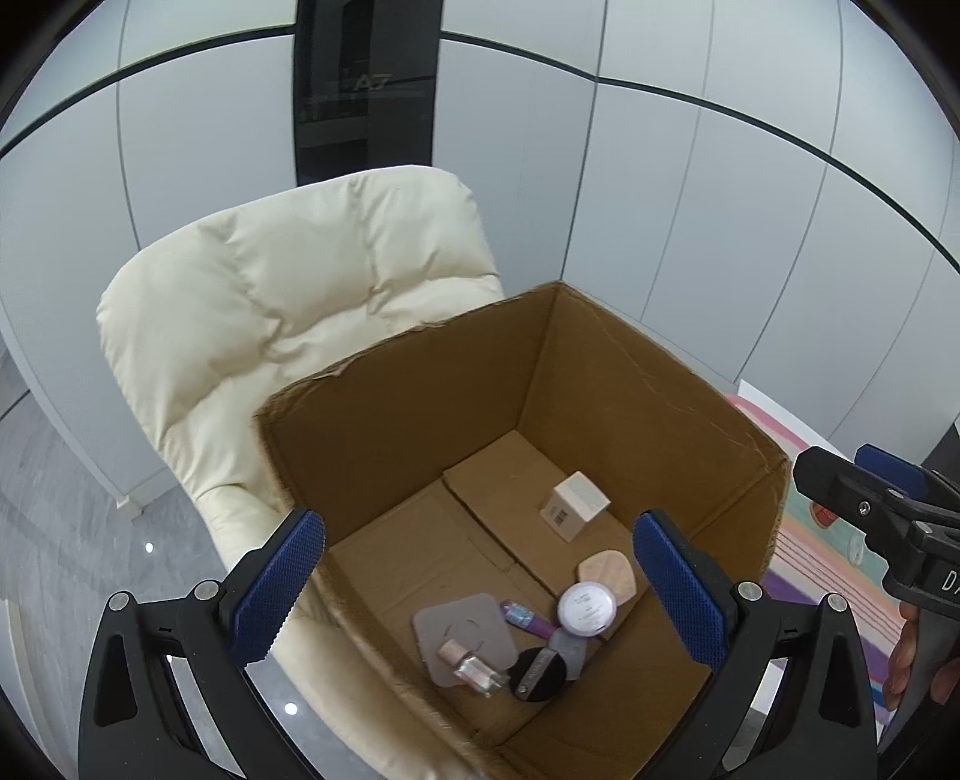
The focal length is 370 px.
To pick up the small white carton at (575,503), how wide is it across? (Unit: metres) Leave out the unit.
0.067

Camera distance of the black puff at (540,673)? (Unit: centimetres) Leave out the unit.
25.9

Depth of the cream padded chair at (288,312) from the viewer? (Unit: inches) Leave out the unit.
14.6

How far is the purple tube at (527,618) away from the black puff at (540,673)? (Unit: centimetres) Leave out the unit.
5.8

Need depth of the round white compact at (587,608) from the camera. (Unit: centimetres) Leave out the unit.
29.8

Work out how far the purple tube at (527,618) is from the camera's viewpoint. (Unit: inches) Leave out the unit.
11.9

